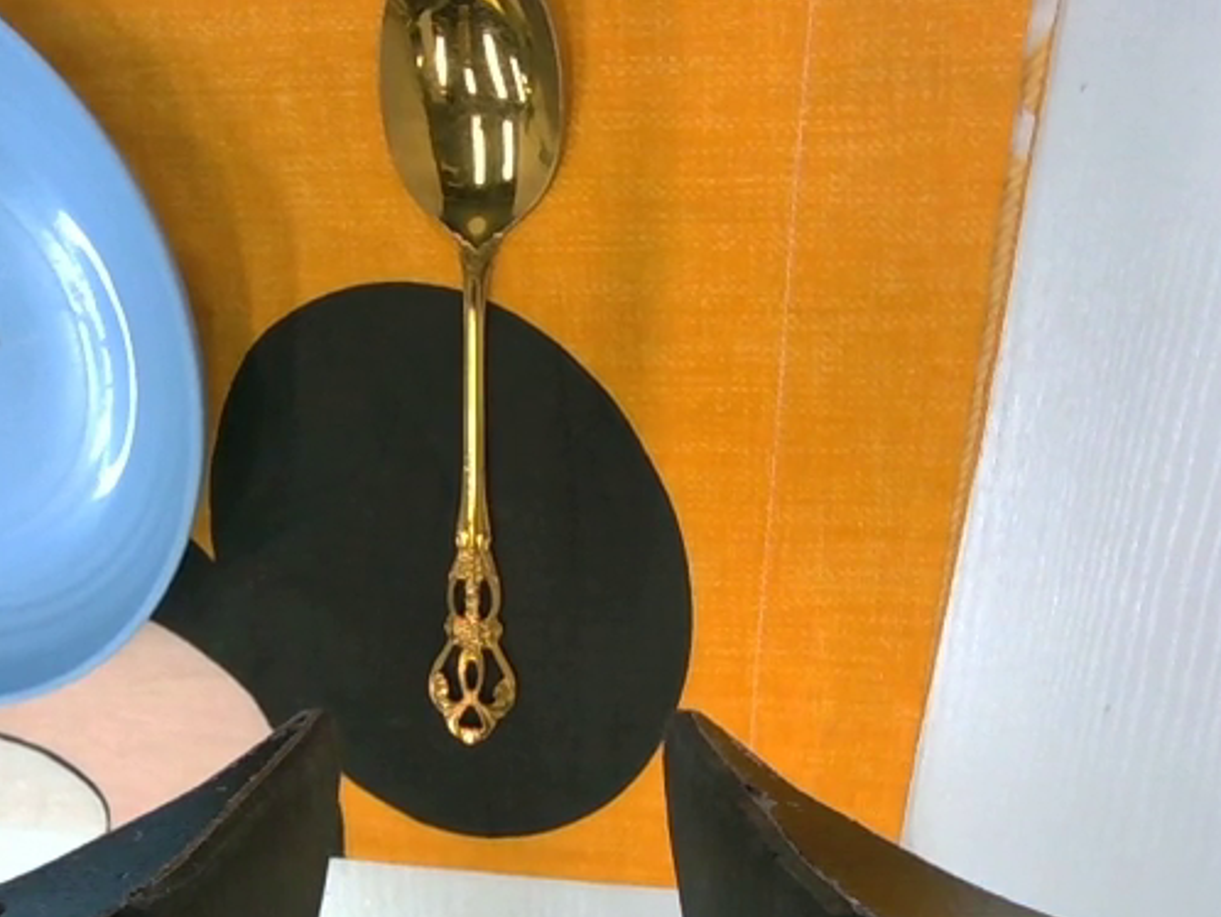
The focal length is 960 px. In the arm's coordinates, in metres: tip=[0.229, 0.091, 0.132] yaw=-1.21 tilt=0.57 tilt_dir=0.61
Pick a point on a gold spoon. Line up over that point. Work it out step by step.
Gold spoon: at (469, 64)
Where the gripper would land: (571, 530)
Gap right in the image ≈ -0.022 m
Gap up in the image ≈ 0.109 m
Image right, in the arm's axes = (cos(yaw), sin(yaw)) = (cos(-1.21), sin(-1.21)) = (0.353, -0.936)
Image up, in the arm's axes = (-sin(yaw), cos(yaw)) = (0.936, 0.353)
Move = gap right × image right + gap up × image up = -0.022 × (0.353, -0.936) + 0.109 × (0.936, 0.353) = (0.094, 0.059) m
Target = tip + move = (0.229, 0.091) + (0.094, 0.059) = (0.323, 0.150) m
Length of the move = √(0.094² + 0.059²) = 0.111 m
Lined up before the move (within 0.02 m)? 0.111 ≥ 0.02, so no
